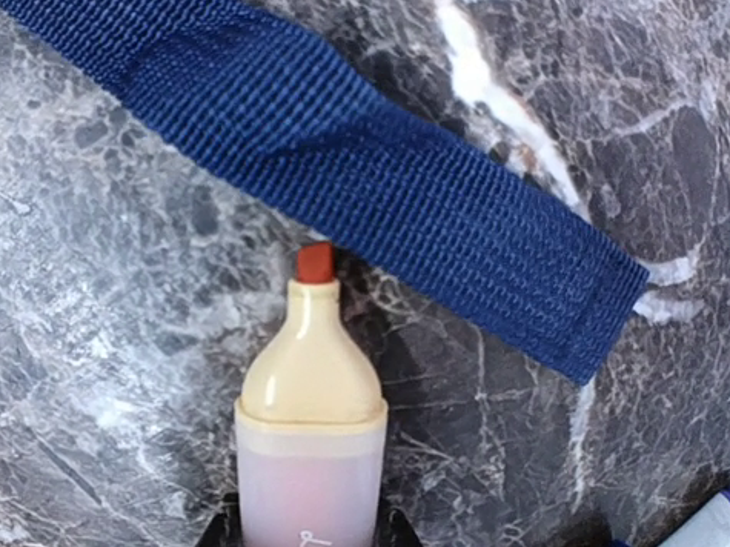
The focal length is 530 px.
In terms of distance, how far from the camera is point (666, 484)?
10.4 centimetres

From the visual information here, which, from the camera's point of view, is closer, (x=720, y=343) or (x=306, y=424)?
(x=306, y=424)

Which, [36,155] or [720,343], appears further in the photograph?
[720,343]

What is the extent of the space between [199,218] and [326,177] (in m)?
0.02

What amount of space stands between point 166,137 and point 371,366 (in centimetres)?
4.6

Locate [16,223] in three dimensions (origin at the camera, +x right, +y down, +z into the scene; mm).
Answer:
(-58, -9, 75)

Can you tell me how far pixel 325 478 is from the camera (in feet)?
0.25

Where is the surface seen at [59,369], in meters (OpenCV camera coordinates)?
(-0.054, 0.017, 0.081)

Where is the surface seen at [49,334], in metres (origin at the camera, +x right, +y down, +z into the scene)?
(-0.054, 0.011, 0.080)

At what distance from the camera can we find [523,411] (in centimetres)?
9.3

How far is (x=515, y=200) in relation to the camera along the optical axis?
0.08 metres

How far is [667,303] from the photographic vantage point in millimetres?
92

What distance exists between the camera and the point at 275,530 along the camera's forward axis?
0.08m

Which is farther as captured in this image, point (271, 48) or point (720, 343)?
point (720, 343)

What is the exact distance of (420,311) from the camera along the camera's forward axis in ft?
0.28

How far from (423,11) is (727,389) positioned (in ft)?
0.34

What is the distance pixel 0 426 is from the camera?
8.2 cm

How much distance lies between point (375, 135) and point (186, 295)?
3.9 cm

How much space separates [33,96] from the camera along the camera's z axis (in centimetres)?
7.0

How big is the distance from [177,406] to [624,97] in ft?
0.31

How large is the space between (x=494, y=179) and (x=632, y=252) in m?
0.03
